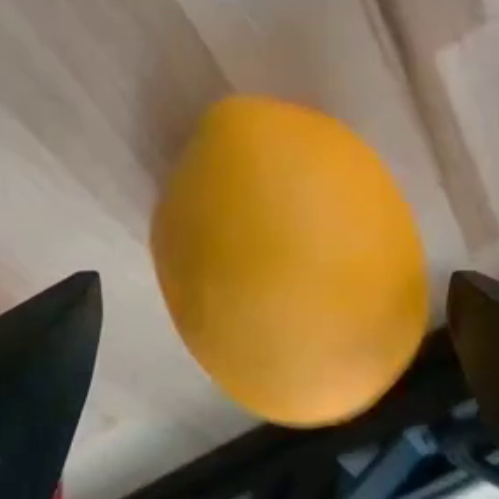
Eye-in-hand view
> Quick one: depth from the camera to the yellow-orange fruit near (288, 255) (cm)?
It's about 10 centimetres away.
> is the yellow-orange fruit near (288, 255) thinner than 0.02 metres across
no
